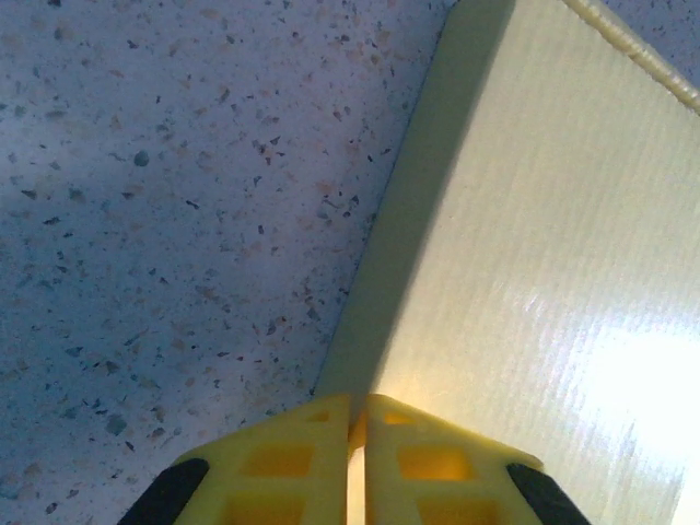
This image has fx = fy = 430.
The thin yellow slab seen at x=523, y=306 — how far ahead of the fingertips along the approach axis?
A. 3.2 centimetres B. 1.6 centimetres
A. 3.2 centimetres
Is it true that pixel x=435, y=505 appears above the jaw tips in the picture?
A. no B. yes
A. no
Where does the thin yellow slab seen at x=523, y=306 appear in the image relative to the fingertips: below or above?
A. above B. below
A. above
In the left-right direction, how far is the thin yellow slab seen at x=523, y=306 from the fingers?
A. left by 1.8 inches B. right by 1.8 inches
B. right by 1.8 inches
